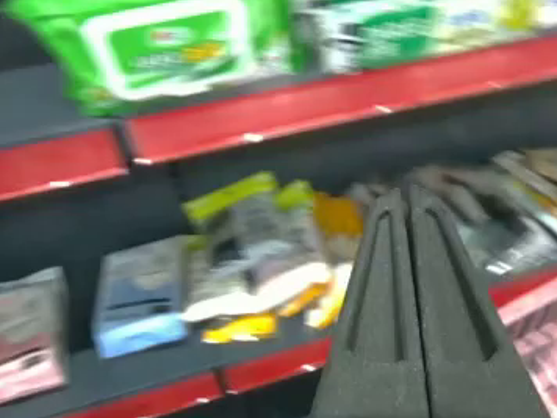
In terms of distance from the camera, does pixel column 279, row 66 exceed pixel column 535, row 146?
no
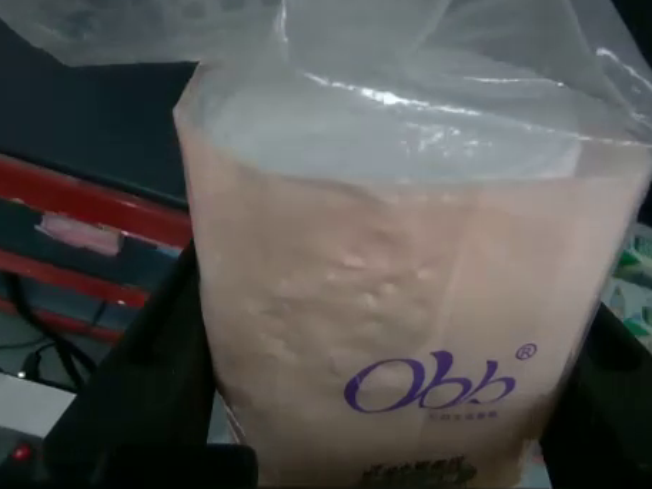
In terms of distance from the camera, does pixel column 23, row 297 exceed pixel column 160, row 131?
yes
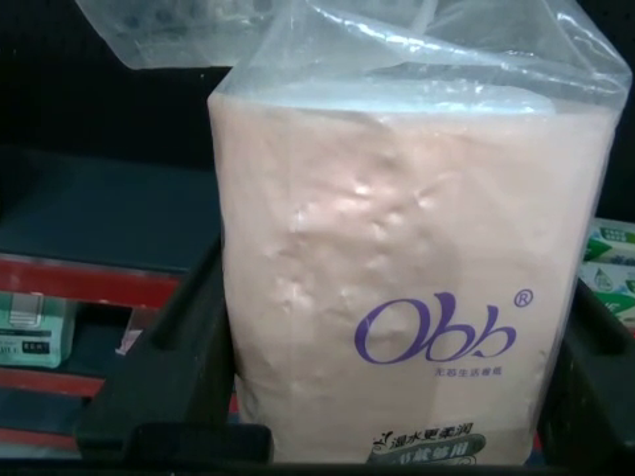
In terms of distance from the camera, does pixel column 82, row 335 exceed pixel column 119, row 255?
yes
